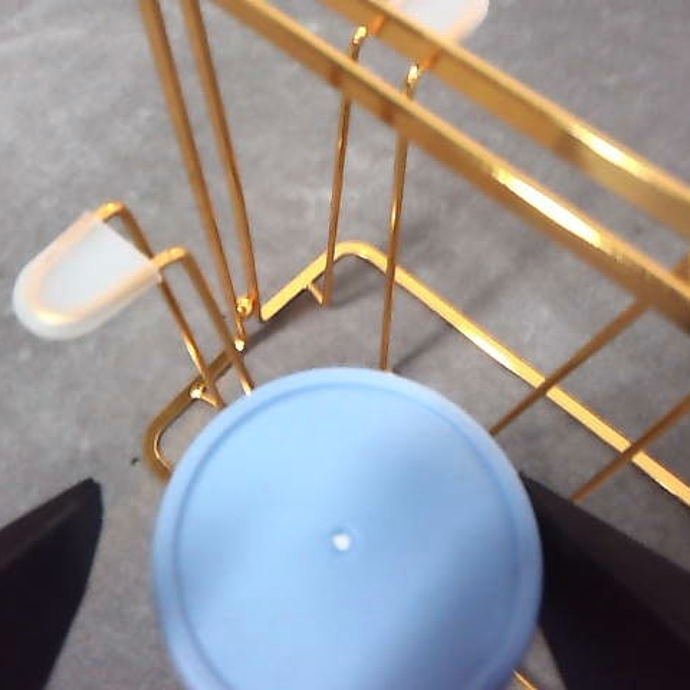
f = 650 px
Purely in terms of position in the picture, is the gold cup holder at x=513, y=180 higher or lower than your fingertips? Higher
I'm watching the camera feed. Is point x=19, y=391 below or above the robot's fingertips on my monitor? Above
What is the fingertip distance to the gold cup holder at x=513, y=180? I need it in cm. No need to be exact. 7
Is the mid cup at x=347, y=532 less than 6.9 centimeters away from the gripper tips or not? Yes
